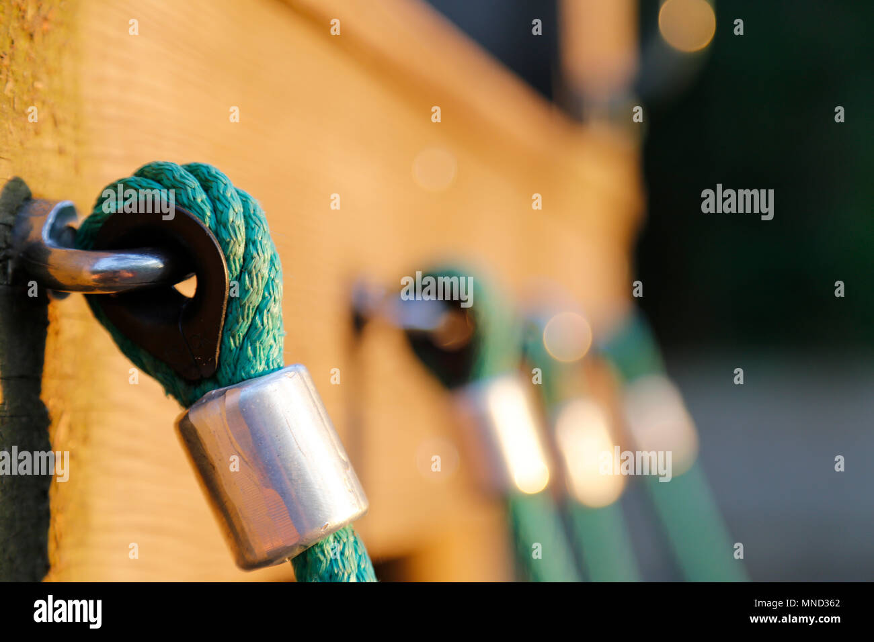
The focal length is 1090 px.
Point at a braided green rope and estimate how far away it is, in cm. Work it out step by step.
Position in the image: (241, 319)
Edges: (163, 162), (341, 581)
Size in pixels = √((341 − 163)² + (581 − 162)²) = 455 px
True size ≈ 11.3 cm
Depth = focal length × true size / size in pixels = 1090 × 11.3 / 455 = 27.1 cm
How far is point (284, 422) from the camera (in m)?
0.267
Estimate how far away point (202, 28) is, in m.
0.350
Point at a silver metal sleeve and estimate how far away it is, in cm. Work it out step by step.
Position in the image: (271, 467)
Edges: (236, 384), (308, 545)
Size in pixels = √((308 − 236)² + (545 − 384)²) = 176 px
True size ≈ 4.3 cm
Depth = focal length × true size / size in pixels = 1090 × 4.3 / 176 = 26.6 cm
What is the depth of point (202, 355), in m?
0.267
